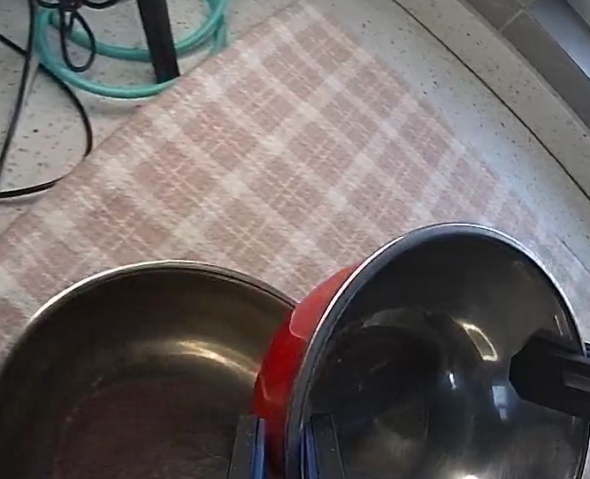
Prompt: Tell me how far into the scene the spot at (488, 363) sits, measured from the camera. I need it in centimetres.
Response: 17.0 centimetres

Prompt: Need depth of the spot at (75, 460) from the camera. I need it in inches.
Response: 7.0 inches

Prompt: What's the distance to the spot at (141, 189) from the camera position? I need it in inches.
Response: 10.4 inches

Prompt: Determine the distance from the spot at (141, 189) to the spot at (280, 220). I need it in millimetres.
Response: 77 millimetres

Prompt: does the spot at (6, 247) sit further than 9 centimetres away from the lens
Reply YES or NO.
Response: YES

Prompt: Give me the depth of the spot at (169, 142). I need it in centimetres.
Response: 28.1 centimetres

